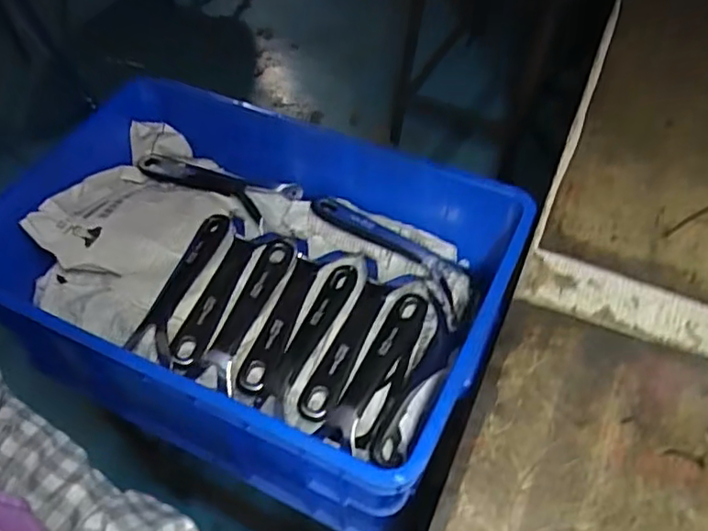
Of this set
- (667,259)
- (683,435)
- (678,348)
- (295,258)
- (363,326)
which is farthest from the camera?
(295,258)

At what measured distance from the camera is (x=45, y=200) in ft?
2.210

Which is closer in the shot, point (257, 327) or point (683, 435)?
point (683, 435)

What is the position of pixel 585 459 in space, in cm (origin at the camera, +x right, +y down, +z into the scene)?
(16.7, 14.0, 44.3)

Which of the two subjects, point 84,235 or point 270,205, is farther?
point 270,205

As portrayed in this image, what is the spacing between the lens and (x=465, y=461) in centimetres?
44.5

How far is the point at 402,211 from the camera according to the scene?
2.427 ft

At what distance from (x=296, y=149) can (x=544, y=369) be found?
403 millimetres

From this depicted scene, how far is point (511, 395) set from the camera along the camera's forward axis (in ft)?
1.554

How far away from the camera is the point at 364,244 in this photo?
2.384ft

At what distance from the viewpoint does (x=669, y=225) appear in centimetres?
57.8

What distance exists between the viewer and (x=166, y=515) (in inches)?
15.25

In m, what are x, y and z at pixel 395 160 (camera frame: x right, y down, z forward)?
(0.045, -0.114, 0.674)

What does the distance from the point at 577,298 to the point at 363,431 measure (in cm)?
23.4

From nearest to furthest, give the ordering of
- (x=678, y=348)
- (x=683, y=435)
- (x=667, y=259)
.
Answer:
1. (x=683, y=435)
2. (x=678, y=348)
3. (x=667, y=259)

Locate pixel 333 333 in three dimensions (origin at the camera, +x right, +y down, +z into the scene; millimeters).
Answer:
(-22, 71, 635)

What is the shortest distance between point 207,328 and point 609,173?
1.439 ft

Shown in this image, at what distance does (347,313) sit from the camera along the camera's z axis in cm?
64.3

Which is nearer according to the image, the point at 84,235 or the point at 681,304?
the point at 681,304

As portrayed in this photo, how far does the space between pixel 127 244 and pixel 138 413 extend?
193 millimetres

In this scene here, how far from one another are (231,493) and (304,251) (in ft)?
1.485

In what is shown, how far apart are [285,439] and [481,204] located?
0.358m

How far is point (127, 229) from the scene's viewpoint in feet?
2.321
